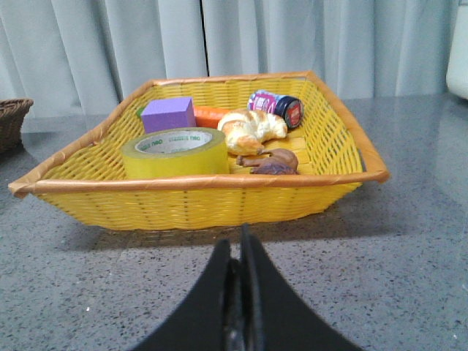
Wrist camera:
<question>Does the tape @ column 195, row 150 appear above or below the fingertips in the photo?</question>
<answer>Above.</answer>
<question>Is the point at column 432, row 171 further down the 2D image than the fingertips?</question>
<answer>No.</answer>
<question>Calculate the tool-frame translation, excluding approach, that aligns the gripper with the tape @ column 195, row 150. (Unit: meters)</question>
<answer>0.040 m to the left / 0.036 m down.</answer>
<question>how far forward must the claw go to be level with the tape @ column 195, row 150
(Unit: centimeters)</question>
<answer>23.3 cm.</answer>
